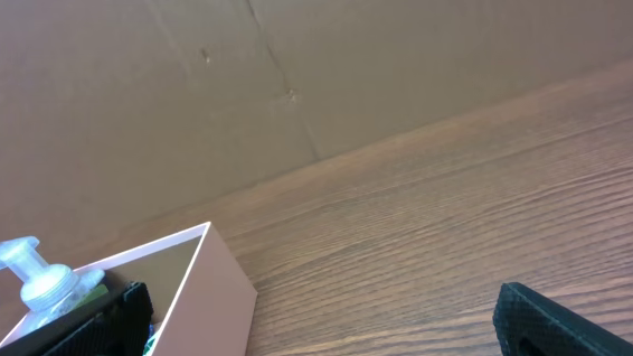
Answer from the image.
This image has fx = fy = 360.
Q: Looking at this photo, would you say the spot at (97, 53) is nearer to the camera than the spot at (194, 310)? Answer in JSON.
A: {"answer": false}
Q: I'd like the distance from the camera to the spot at (516, 325). (in inches) Answer in JSON.
A: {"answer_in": 3.4}
Q: What's the distance from my viewpoint to the spot at (436, 66) (inches)? Answer in JSON.
A: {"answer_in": 21.6}
Q: What's the z-distance of the spot at (195, 340) from the camera (inches)? Answer in JSON.
A: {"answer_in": 10.7}
Q: What is the distance between the camera and the spot at (290, 33) (inches)? Answer in JSON.
A: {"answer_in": 21.4}
Q: depth of the spot at (306, 203)
(in inches) Answer in JSON.
A: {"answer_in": 21.0}
